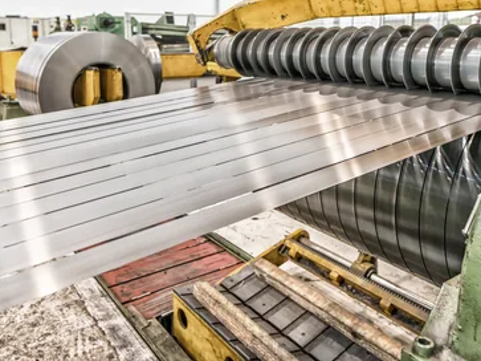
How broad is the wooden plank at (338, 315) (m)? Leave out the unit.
0.10

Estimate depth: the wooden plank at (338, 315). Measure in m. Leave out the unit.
2.39

